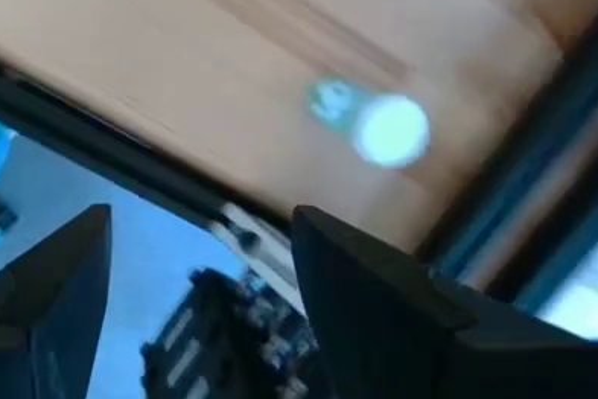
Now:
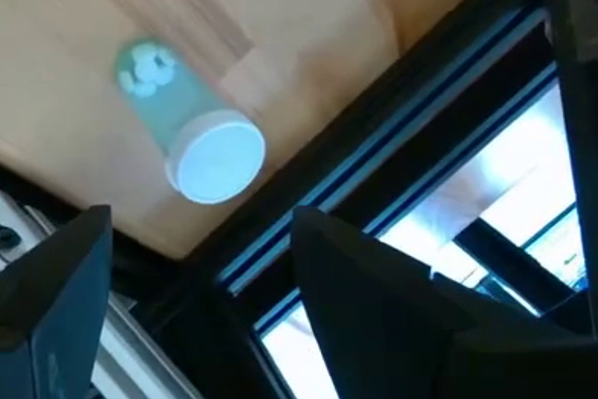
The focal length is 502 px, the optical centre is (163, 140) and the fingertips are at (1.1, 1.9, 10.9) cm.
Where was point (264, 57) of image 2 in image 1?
[425, 76]
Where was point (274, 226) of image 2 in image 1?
[479, 219]
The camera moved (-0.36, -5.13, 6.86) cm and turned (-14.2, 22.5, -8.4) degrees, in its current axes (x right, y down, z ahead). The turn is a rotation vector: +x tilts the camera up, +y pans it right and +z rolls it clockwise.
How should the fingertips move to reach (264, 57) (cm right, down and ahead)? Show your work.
In image 1: (425, 76)
Lens distortion: small
Without the rotation = (425, 76) rotated by (14.2, -22.5, 8.4) degrees = (229, -19)
Parallax in y = -19 - 57 = -76 px
Pixels from centre = -19 - 140 = -159 px
Depth = (focal length · move down - pixels from centre · move ahead) / parallax = (502 · (-5.13) - (-159) · 6.86) / (-76) = (-2575.26 - (-1090.74)) / (-76) = -1484.52 / (-76) = 19.5 cm
Right of the camera = (x - centre x) · depth / focal length = (264 - 163) · 19.5 / 502 = 3.9 cm
Down from the camera = (y - centre y) · depth / focal length = (57 - 140) · 19.5 / 502 = -3.2 cm
From the fingertips = (right, down, depth) - fingertips = (3.9, -3.2, 19.5) - (1.1, 1.9, 10.9) = (2.8, -5.1, 8.6) cm
Between the fingers? no
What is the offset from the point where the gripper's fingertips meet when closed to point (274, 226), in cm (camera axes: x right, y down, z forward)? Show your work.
In image 1: (479, 219)
Lens distortion: small
Without the rotation = (479, 219) rotated by (14.2, -22.5, 8.4) degrees = (242, 116)
Parallax in y = 116 - 226 = -110 px
Pixels from centre = 116 - 140 = -24 px
Depth = (focal length · move down - pixels from centre · move ahead) / parallax = (502 · (-5.13) - (-24) · 6.86) / (-110) = (-2575.26 - (-164.64)) / (-110) = -2410.62 / (-110) = 21.9 cm
Right of the camera = (x - centre x) · depth / focal length = (274 - 163) · 21.9 / 502 = 4.8 cm
Down from the camera = (y - centre y) · depth / focal length = (226 - 140) · 21.9 / 502 = 3.8 cm
From the fingertips = (right, down, depth) - fingertips = (4.8, 3.8, 21.9) - (1.1, 1.9, 10.9) = (3.7, 1.9, 11.0) cm
Between the fingers? no
